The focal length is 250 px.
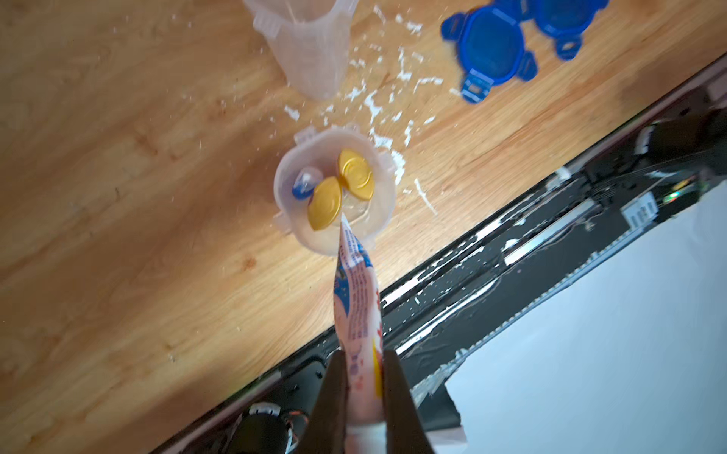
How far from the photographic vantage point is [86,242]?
0.287 metres

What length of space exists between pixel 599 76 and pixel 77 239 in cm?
66.0

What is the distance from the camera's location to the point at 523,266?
33.7 centimetres

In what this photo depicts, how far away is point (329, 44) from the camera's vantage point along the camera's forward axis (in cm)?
19.7

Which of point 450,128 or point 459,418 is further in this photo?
point 459,418

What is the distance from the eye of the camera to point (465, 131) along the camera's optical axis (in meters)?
0.320

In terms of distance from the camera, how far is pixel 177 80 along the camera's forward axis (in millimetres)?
287

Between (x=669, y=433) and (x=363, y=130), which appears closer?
(x=363, y=130)

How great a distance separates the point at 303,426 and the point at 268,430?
1.63 inches

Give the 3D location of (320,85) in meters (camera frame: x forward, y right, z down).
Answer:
(0.266, -0.050, -0.131)

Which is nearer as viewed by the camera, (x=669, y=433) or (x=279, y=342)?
(x=279, y=342)

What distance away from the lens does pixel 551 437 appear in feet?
1.158

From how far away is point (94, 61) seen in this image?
278mm

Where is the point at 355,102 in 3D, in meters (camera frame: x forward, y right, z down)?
(0.306, -0.014, -0.131)

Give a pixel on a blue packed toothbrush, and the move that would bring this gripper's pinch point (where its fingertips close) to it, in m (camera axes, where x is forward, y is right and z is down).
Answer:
(303, 184), offset (0.099, -0.049, -0.076)

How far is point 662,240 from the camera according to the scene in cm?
35.2

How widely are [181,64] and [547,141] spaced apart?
450mm

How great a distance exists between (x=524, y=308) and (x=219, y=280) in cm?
38.9
